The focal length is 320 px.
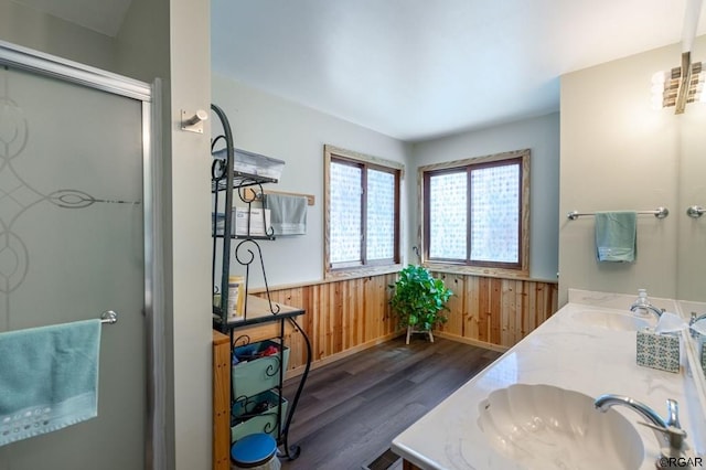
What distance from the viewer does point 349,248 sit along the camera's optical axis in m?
3.61

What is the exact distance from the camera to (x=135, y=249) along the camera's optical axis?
1333 mm

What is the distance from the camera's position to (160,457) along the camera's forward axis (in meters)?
1.35

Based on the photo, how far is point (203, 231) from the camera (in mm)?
1367

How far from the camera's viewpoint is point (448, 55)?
2.16 m

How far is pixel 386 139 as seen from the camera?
156 inches

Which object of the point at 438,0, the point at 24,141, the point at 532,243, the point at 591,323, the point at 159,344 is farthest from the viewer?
the point at 532,243

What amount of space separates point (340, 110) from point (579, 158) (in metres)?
2.08

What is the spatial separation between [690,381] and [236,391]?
5.70 ft

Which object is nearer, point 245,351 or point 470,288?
point 245,351

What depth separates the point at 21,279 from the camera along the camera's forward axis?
1117 mm

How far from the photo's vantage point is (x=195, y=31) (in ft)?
4.40

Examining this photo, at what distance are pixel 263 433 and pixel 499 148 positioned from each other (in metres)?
3.45

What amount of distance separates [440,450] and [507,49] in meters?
2.29

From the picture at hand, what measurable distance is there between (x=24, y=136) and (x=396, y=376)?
9.60 ft

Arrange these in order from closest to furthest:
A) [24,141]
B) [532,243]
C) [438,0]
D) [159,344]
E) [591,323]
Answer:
[24,141]
[159,344]
[438,0]
[591,323]
[532,243]

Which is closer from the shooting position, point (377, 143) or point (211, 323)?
point (211, 323)

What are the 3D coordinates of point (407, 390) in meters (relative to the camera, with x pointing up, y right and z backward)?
(-1.32, 0.46, -2.74)

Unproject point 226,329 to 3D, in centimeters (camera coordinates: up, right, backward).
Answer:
(-41, -55, -141)

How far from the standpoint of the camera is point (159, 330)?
1.35m

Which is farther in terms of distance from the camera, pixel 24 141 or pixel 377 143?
pixel 377 143

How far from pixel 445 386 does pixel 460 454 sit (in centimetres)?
225

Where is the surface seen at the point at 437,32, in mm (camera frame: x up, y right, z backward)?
(1195, 498, -1902)
